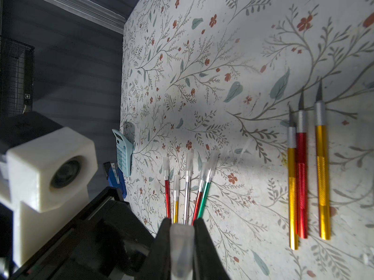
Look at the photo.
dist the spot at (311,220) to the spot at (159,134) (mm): 311
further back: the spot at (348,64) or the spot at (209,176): spot at (209,176)
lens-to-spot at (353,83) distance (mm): 131
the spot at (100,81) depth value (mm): 649
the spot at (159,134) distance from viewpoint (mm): 387
